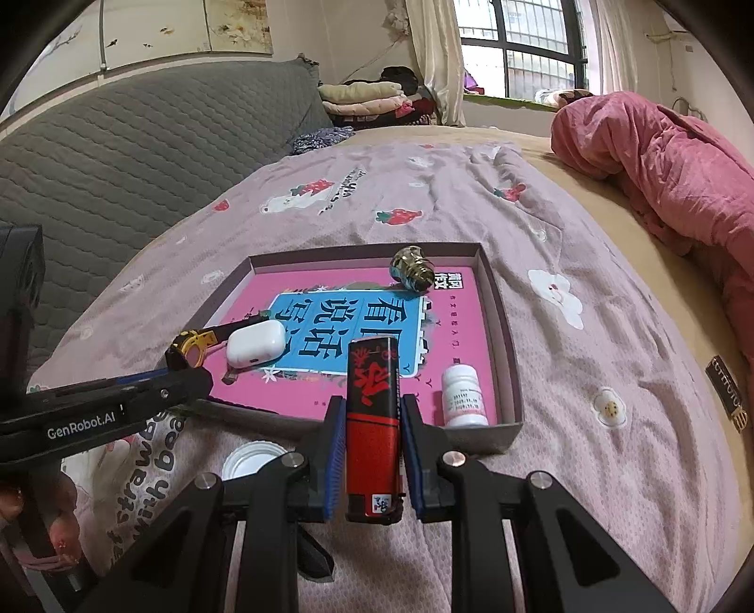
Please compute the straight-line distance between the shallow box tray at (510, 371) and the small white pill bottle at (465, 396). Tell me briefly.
Just about 1.7 in.
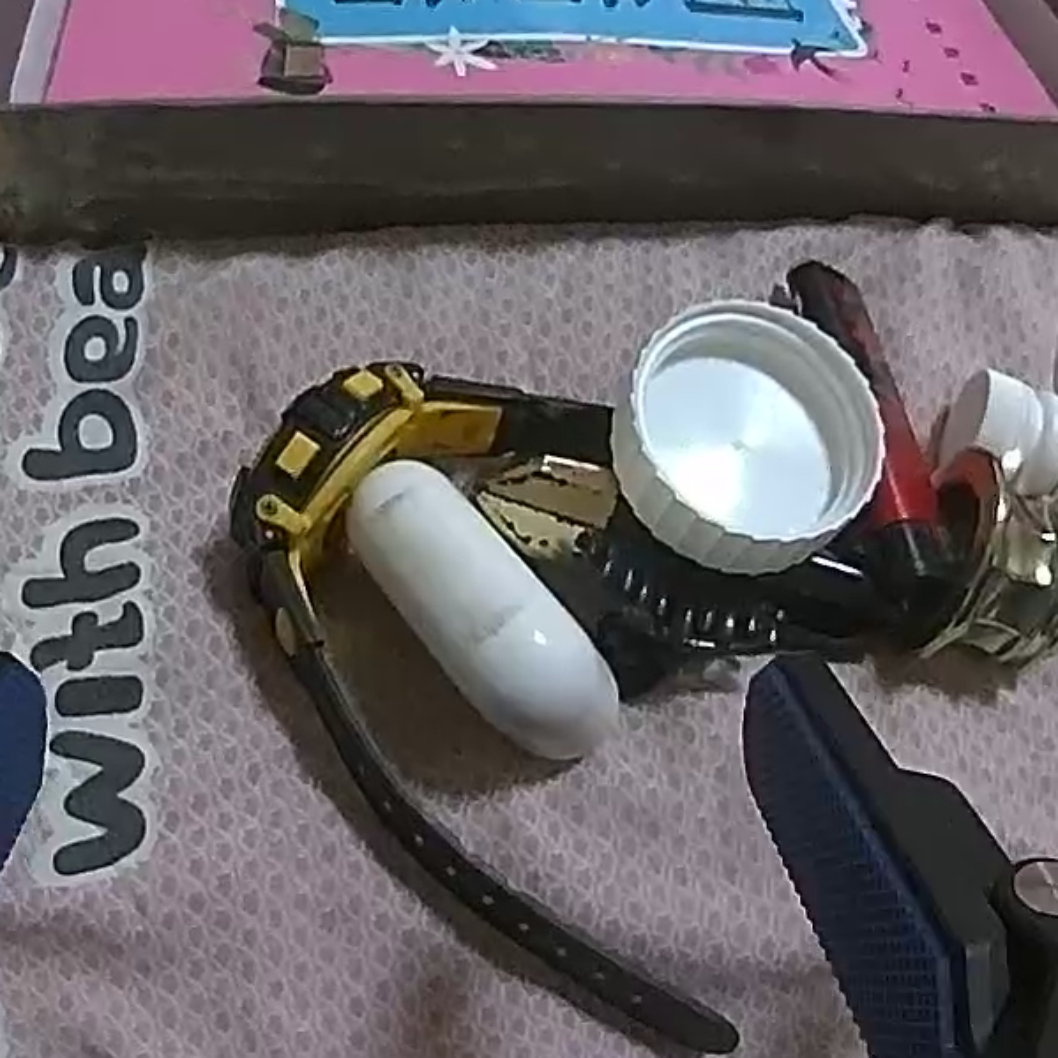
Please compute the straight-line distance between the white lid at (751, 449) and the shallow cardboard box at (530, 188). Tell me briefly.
Just about 3.1 in.
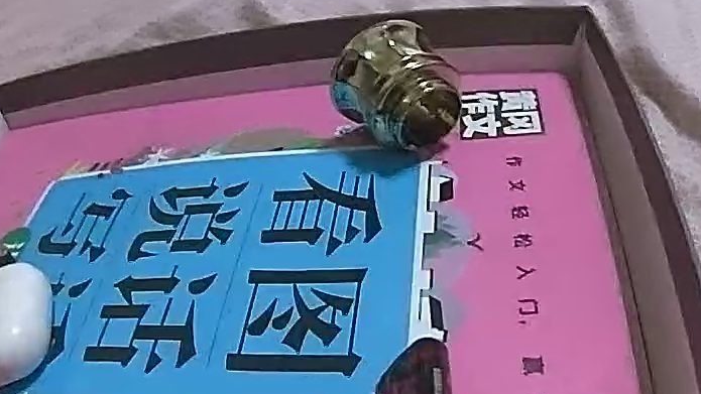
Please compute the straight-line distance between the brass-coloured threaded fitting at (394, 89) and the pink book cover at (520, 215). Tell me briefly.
Just about 2.3 in.
